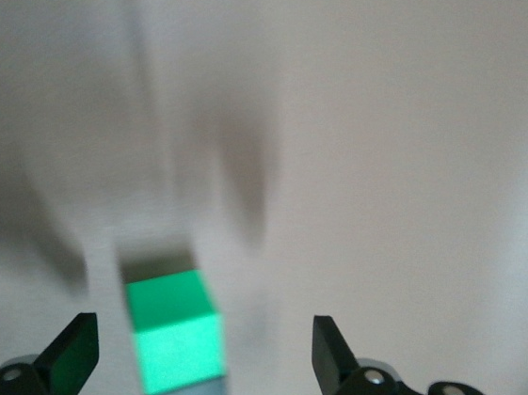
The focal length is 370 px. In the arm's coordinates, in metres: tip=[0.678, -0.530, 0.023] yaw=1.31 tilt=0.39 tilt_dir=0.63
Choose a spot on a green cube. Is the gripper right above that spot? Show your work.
Green cube: at (175, 332)
Going straight down, the gripper lands at: (206, 338)
Offset right in the image ≈ -0.016 m
Offset up in the image ≈ 0.016 m
Image right, in the arm's axes = (cos(yaw), sin(yaw)) = (cos(1.31), sin(1.31)) = (0.258, 0.966)
Image up, in the arm's axes = (-sin(yaw), cos(yaw)) = (-0.966, 0.258)
Move = offset right × image right + offset up × image up = -0.016 × (0.258, 0.966) + 0.016 × (-0.966, 0.258) = (-0.020, -0.011) m
New position = tip + move = (0.678, -0.530) + (-0.020, -0.011) = (0.658, -0.541) m
Length of the move = √((-0.020)² + (-0.011)²) = 0.023 m
Lined up (within 0.02 m)? 0.023 ≥ 0.02, so no
